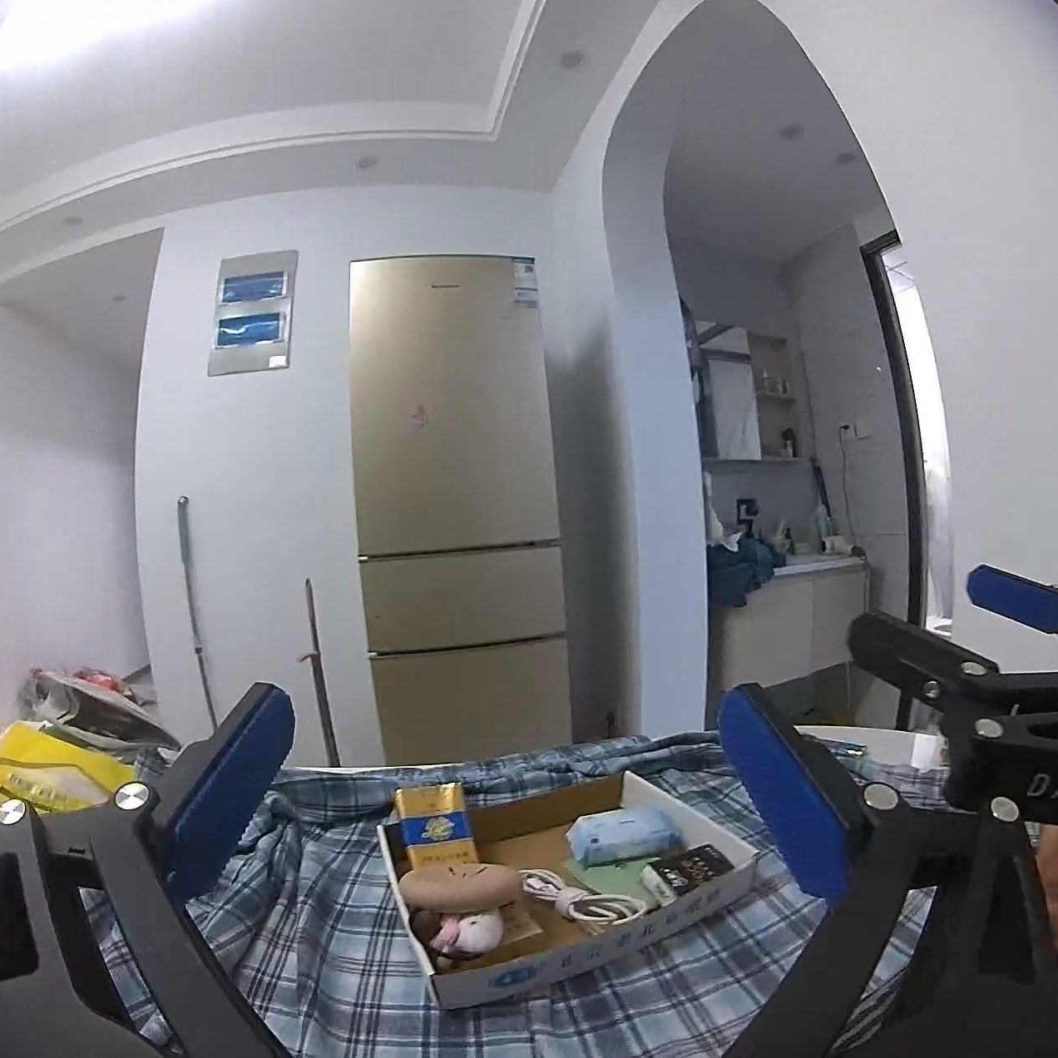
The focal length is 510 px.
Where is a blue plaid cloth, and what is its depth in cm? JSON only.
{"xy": [302, 924], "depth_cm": 25.8}
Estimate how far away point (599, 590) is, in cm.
178.3
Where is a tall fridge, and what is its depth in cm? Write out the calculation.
Position in the image: (450, 410)
Opposite edges: (356, 514), (556, 500)
Size in pixels = sqrt((556 - 356)^2 + (514 - 500)^2) = 200 px
Actual size: about 52.0 cm
Distance = focal length * actual size / size in pixels = 510 * 52.0 / 200 = 132.6 cm
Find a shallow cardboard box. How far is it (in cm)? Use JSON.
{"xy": [519, 834], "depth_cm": 41.0}
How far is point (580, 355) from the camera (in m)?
1.787
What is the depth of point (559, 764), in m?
0.543
